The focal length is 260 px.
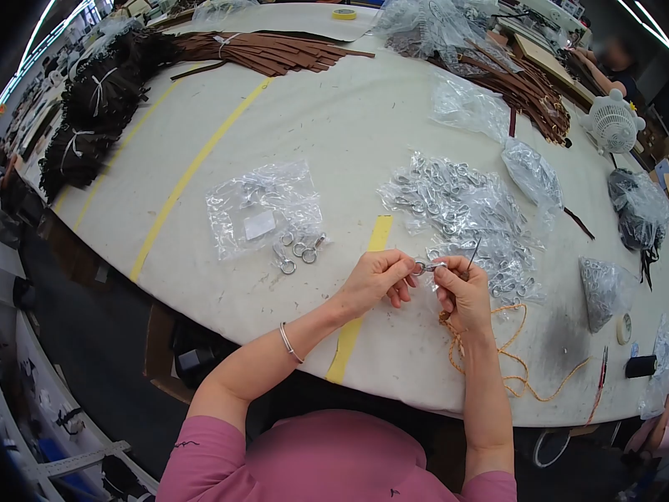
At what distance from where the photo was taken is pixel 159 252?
1.204ft

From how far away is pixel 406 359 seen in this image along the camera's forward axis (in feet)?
1.075

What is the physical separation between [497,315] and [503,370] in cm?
9.5

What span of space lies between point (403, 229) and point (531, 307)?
0.906 feet

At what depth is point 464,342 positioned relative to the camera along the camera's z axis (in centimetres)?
29.1

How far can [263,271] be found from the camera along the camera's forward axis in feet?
1.195

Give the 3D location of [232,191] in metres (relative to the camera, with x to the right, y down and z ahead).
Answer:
(-0.165, -0.097, 0.385)

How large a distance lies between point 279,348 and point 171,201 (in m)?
0.335

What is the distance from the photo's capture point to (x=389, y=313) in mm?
349

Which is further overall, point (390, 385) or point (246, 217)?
point (246, 217)

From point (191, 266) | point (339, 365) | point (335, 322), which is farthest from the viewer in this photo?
point (191, 266)

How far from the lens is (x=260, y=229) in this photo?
38.1 centimetres

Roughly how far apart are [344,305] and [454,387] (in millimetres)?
219

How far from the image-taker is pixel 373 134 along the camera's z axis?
0.449m

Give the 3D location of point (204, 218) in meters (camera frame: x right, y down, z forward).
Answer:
(-0.219, -0.054, 0.390)

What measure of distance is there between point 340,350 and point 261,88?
57.5 centimetres

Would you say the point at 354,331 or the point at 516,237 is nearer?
the point at 354,331

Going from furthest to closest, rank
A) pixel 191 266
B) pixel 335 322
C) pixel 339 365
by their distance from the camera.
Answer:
pixel 191 266
pixel 339 365
pixel 335 322

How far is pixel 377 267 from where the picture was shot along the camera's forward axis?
11.50 inches

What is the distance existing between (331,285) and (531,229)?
39.5 centimetres

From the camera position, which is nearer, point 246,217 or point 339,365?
point 339,365

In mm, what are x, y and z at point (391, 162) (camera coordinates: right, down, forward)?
(99, -156, 427)

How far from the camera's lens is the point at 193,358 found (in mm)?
610
